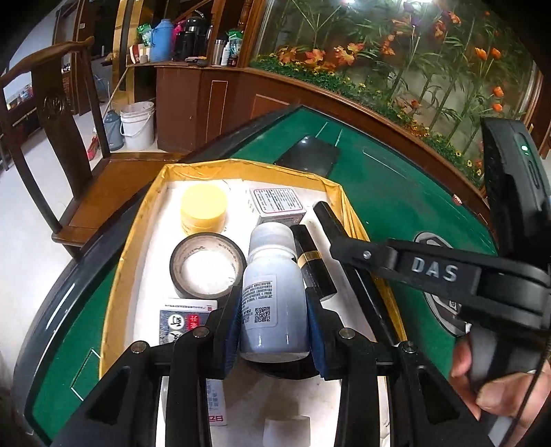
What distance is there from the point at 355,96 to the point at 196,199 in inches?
48.81

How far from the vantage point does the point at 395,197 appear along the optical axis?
1.087ft

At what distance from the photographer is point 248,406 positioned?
0.351 ft

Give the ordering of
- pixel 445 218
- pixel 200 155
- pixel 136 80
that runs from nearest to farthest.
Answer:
pixel 200 155
pixel 445 218
pixel 136 80

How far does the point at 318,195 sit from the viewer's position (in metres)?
0.219

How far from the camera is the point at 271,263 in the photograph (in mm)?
114

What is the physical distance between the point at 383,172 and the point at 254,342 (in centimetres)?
42.4

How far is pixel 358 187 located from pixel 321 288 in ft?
0.708

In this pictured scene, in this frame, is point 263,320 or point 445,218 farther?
point 445,218

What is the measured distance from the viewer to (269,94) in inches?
41.46

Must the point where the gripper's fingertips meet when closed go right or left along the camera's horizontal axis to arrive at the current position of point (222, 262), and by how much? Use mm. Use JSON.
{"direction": "left", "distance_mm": 39}

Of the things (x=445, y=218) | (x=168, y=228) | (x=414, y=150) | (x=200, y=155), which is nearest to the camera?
(x=168, y=228)

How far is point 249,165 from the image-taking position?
188 millimetres

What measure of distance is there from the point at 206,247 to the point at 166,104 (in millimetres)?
1517

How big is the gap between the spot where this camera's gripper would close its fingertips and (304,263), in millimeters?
54

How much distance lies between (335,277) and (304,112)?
0.493 m

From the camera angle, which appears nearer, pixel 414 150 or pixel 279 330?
pixel 279 330

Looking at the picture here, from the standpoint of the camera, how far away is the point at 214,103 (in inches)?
44.33

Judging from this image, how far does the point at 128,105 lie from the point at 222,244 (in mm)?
1950

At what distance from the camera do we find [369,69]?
808 mm

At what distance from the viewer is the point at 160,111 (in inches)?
46.78

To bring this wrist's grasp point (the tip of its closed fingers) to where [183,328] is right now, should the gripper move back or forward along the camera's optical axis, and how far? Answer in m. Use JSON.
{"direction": "back", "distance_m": 0.031}

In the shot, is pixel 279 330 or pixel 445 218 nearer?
pixel 279 330

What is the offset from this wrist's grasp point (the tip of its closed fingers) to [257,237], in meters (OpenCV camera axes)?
(-0.009, -0.035, 0.003)

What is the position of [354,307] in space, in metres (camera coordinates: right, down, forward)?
(0.072, 0.062, 0.168)

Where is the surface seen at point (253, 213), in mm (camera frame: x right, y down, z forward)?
(-16, -20, 175)

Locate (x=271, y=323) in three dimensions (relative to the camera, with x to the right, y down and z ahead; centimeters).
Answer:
(0.0, 3.9, 9.0)
